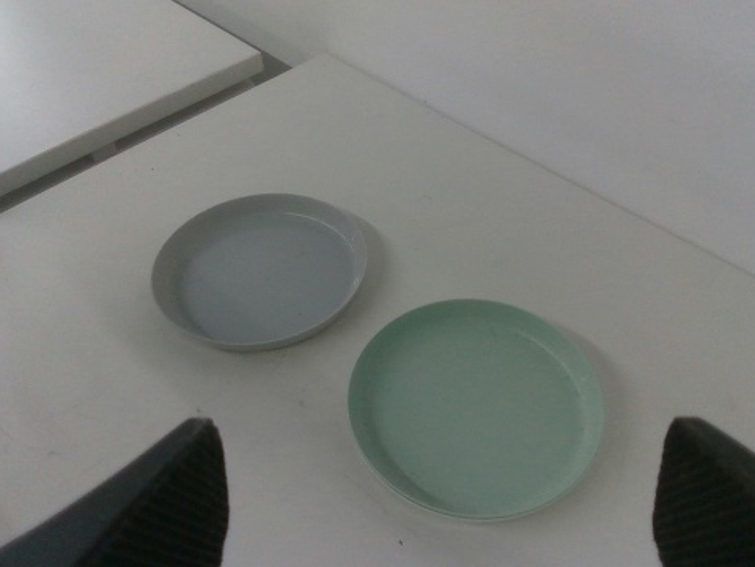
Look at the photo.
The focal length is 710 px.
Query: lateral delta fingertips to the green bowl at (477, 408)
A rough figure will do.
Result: 45mm right.
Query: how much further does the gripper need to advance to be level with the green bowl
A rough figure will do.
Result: About 370mm.
